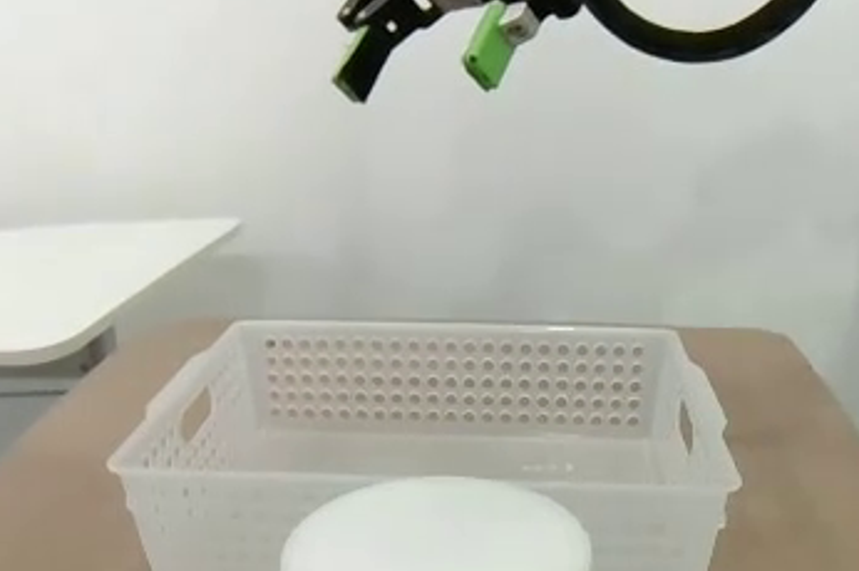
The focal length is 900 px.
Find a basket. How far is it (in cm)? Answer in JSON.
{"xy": [291, 413], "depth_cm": 58.6}
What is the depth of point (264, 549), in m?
0.40
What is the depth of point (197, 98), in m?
1.31
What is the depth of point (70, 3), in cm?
127.6
